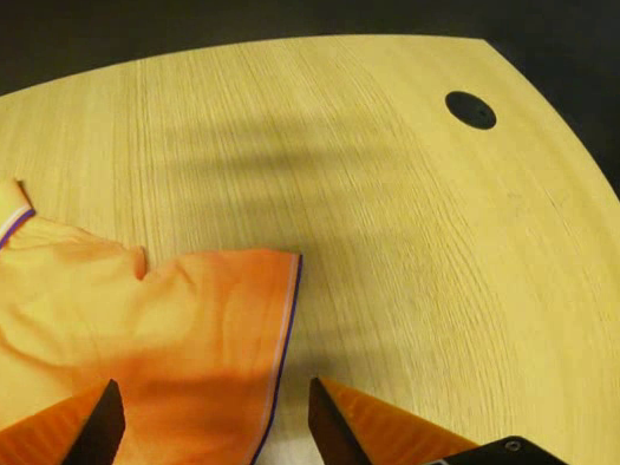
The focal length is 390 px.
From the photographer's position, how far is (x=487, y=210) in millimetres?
244

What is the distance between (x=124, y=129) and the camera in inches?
10.00

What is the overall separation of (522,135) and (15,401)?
1.414ft

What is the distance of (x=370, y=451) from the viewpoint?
9.4 centimetres

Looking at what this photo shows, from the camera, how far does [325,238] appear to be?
221 millimetres

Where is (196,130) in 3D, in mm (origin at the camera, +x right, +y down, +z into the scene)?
(-80, -85, 258)

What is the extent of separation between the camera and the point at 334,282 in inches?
8.15

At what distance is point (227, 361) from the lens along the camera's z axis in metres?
0.179

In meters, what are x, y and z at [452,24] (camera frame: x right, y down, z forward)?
(0.186, -0.263, 0.358)

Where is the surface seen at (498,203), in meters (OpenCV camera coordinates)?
(0.138, -0.022, 0.249)

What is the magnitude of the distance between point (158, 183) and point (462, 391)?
0.233 meters

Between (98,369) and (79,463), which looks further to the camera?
(98,369)

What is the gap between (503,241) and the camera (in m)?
0.232

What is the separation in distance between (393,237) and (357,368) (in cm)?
8.9

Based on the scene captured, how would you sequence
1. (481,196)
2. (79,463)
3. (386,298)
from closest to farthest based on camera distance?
(79,463) → (386,298) → (481,196)

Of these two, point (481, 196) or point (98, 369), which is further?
point (481, 196)

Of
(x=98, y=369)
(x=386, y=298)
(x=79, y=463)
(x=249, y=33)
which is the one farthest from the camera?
(x=249, y=33)

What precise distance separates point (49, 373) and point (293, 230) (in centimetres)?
16.8

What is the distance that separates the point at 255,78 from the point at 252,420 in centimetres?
28.6

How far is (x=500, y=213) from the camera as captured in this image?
0.802 feet

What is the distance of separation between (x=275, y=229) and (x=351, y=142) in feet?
0.320

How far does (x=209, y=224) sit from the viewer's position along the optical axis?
0.217 metres

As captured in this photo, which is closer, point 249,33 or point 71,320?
point 71,320
